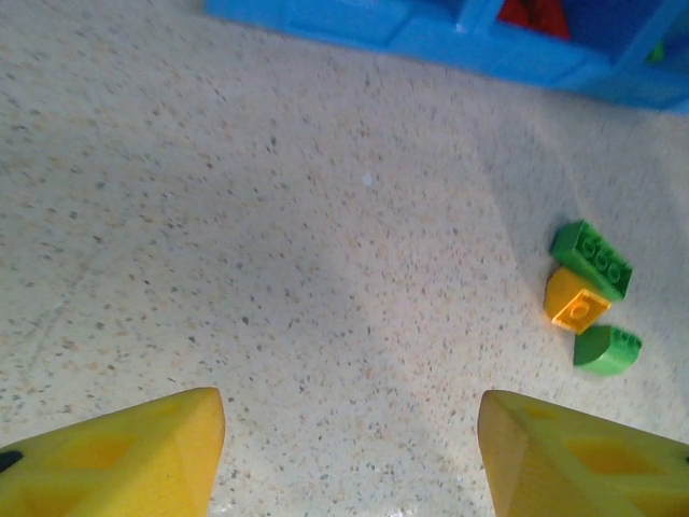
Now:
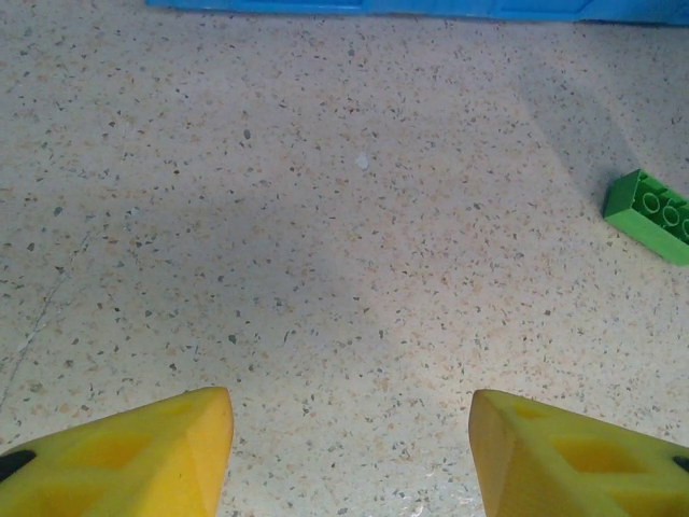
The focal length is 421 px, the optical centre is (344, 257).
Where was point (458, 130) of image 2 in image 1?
[446, 165]
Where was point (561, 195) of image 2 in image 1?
[521, 231]
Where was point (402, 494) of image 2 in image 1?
[373, 467]
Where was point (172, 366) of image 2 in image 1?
[191, 339]
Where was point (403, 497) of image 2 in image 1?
[373, 469]
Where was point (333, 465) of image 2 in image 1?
[320, 438]
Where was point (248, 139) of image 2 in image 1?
[273, 145]
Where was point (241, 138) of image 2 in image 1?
[268, 143]
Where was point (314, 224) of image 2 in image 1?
[323, 229]
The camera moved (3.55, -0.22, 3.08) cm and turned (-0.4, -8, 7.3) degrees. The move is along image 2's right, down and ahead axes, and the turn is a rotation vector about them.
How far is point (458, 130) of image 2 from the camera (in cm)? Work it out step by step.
Same point in image 1: (446, 165)
Lens distortion: small
With the camera's turn undone = (446, 165) rotated by (0.4, 8, -7.3) degrees = (497, 141)
Shift in x = 497 − 458 = 39 px
Pixels from centre = 497 − 344 = 153 px
Depth = (focal length × move right − pixels from centre × move ahead) ÷ shift = (421 × 3.55 − 153 × 3.08) ÷ 39 = (1494.55 − 471.24) ÷ 39 = 1023.31 ÷ 39 = 26.2 cm
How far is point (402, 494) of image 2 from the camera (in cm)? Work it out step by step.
Same point in image 1: (373, 467)
Lens distortion: small
With the camera's turn undone = (373, 467) rotated by (0.4, 8, -7.3) degrees = (460, 459)
Shift in x = 460 − 402 = 58 px
Pixels from centre = 460 − 344 = 116 px
Depth = (focal length × move right − pixels from centre × move ahead) ÷ shift = (421 × 3.55 − 116 × 3.08) ÷ 58 = (1494.55 − 357.28) ÷ 58 = 1137.27 ÷ 58 = 19.6 cm
